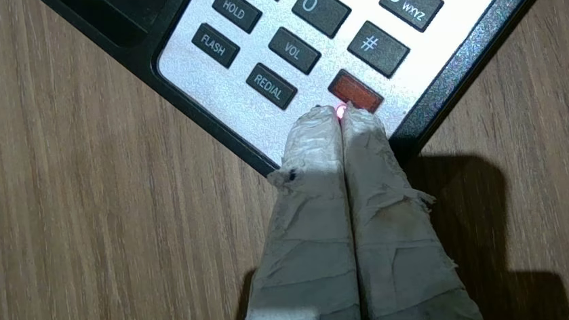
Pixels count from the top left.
Query: Find the depth of the red key at pixel (357, 91).
Result: 12.5 cm
Query: With the point at (492, 167) as zero, what's the depth of the point at (52, 302)?
Result: 3.9 cm
Query: Does the point at (291, 243) sit beyond the 6 cm mark from the camera? (Y/N)
Result: Y
Query: Can you tell how far the point at (161, 68) is from the camera?
Result: 14.5 cm
Query: Find the distance between the point at (482, 234) and the red key at pixel (357, 91).
Result: 7.1 cm
Query: Guess how far the point at (513, 177) is from the lens.
Result: 14.8 cm
